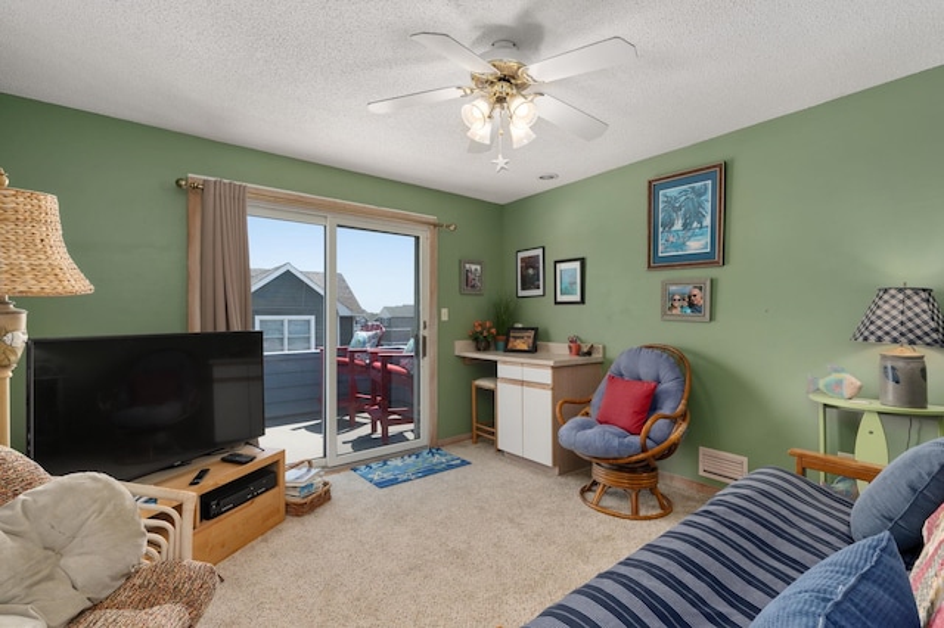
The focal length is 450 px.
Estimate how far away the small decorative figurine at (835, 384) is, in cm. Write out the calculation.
Endpoints: (809, 378), (860, 390)
True size ≈ 28.0 cm
Apparent size = √((860 - 809)² + (390 - 378)²) = 52 px
Distance from the camera = focal length · true size / apparent size = 450 · 28.0 / 52 = 242.3 cm
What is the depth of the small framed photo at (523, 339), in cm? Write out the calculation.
Endpoints: (505, 339), (537, 339)
True size ≈ 31.1 cm
Apparent size = 537 - 505 = 32 px
Distance from the camera = focal length · true size / apparent size = 450 · 31.1 / 32 = 437.3 cm
